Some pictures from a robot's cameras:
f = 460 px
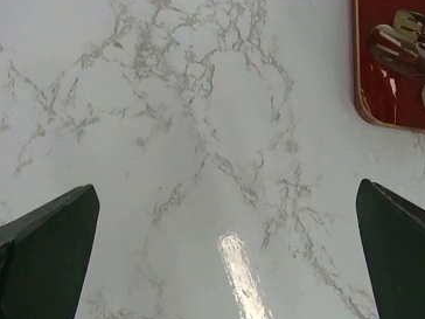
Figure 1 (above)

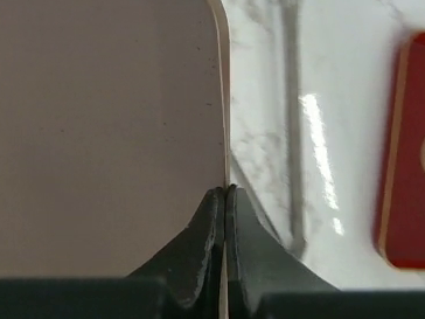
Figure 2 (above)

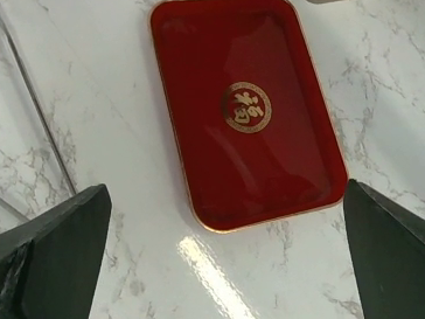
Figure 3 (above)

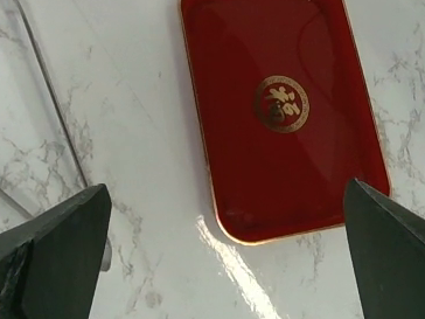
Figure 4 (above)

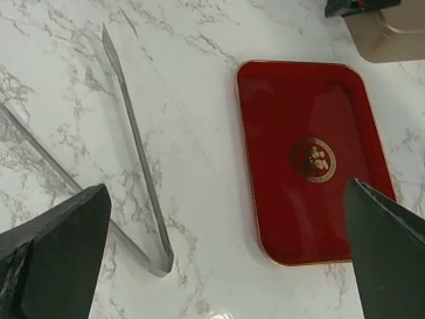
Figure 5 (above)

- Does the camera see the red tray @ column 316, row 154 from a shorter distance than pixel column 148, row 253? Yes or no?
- No.
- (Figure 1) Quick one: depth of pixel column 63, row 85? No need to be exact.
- Looks like 0.37m.
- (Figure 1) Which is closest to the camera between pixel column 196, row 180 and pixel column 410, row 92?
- Closer: pixel column 196, row 180
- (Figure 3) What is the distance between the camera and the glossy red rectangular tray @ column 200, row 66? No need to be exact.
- That's 0.47m.
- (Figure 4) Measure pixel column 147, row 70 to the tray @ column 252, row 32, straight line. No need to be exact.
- Just about 0.11m.
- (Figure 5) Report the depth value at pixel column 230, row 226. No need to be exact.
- Around 0.47m.
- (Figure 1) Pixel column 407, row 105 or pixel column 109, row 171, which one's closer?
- Pixel column 109, row 171 sits closer.
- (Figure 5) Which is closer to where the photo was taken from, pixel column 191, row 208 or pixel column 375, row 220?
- Closer: pixel column 375, row 220
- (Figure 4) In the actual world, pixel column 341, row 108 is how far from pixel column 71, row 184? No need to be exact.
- Looks like 0.26m.
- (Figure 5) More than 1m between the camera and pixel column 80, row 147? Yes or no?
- No.
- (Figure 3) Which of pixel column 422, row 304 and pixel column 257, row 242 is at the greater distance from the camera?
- I'd go with pixel column 257, row 242.
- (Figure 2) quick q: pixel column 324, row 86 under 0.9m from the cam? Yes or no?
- Yes.
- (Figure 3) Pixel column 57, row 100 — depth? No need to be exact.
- Close to 0.42m.
